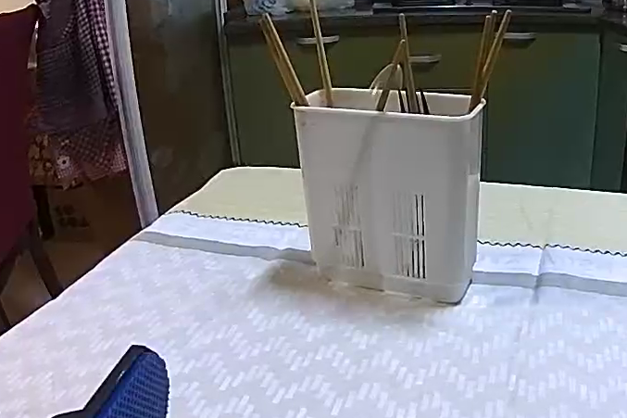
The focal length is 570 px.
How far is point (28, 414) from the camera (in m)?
0.33
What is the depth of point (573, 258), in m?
0.52
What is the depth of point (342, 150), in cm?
43.5
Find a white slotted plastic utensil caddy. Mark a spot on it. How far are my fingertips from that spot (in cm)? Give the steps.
Where the fingertips would meet: at (397, 354), depth ≈ 12.9 cm
White slotted plastic utensil caddy: at (389, 180), depth ≈ 43.2 cm
Forward = object depth - fingertip depth = 43.2 - 12.9 = 30.3 cm
Right of the fingertips ≈ -0.3 cm
Down from the fingertips ≈ -4.9 cm
Straight-line distance = √(forward² + right² + down²) = √(30.3² + (-0.3)² + (-4.9)²) = 30.7 cm
